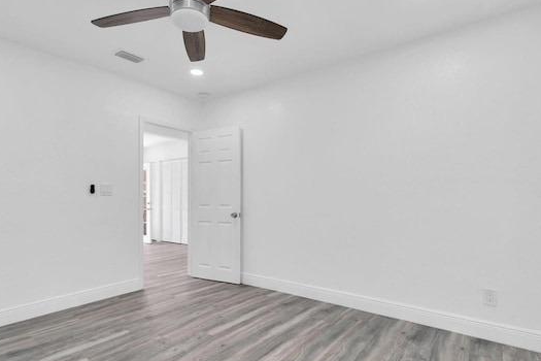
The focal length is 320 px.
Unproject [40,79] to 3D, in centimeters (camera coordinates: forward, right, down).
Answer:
(316, -233, -102)

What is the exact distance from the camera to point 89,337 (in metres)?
2.56

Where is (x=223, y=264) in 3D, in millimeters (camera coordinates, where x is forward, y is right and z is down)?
(4425, -669, 1176)

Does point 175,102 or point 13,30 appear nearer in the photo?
point 13,30

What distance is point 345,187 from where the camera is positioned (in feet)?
11.8

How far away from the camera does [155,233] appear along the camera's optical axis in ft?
28.4

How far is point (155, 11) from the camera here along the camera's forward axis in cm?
209

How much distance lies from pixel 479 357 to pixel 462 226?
1037 millimetres

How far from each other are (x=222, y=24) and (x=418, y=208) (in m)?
2.38

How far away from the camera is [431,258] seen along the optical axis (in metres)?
3.07

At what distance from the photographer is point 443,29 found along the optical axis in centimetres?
306

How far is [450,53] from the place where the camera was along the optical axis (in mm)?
3063

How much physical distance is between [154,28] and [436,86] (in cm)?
261

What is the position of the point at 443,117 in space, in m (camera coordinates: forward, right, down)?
(3.07, 1.56, -0.57)

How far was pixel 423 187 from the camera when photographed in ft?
10.3

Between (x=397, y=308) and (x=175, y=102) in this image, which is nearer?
(x=397, y=308)

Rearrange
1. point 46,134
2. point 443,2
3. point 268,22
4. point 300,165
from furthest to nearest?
point 300,165 → point 46,134 → point 443,2 → point 268,22

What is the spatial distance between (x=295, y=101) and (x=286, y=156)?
0.67 meters

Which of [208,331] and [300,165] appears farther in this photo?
[300,165]

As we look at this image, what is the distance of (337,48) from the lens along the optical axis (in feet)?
11.1

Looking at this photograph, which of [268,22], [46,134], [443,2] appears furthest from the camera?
[46,134]

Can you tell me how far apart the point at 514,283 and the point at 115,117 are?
4275 mm

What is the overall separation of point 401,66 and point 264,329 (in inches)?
111
